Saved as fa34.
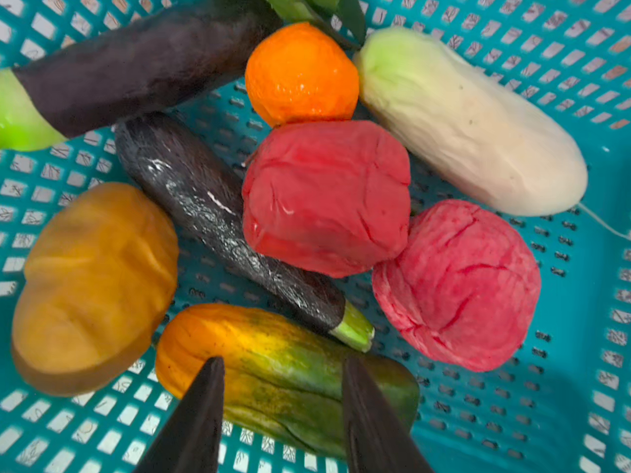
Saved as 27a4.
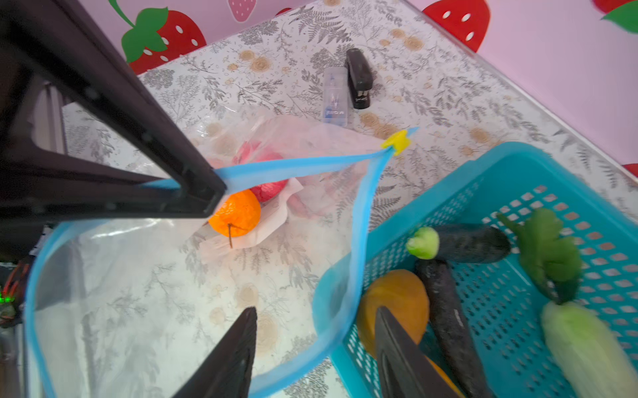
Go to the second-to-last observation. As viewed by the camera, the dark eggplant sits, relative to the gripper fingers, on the left.
